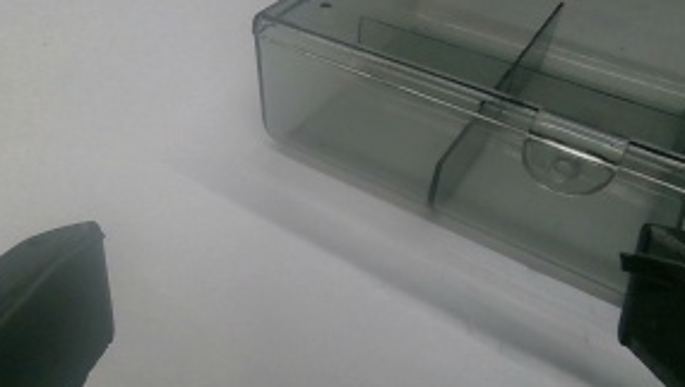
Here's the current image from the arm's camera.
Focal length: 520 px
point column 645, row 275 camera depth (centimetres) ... 7.9
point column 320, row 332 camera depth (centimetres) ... 13.2
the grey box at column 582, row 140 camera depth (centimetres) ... 11.6
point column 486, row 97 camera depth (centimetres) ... 12.6
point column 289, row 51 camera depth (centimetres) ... 15.1
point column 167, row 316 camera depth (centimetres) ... 13.3
